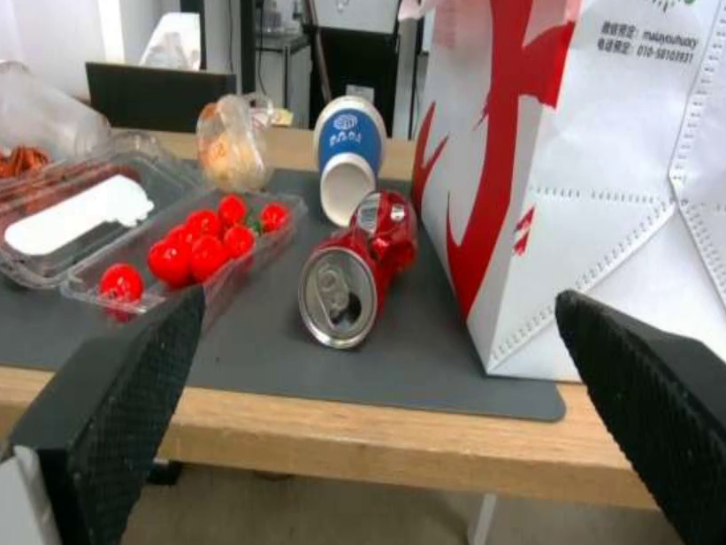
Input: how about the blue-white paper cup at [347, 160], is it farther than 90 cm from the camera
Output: no
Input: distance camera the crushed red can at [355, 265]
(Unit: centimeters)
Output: 28.1 cm
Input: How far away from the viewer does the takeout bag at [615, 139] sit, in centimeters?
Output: 23.8 cm
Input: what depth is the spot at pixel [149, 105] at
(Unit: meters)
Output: 0.717 m
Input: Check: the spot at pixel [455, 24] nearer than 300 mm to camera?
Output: no
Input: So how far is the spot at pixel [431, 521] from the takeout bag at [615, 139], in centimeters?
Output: 105.9 cm
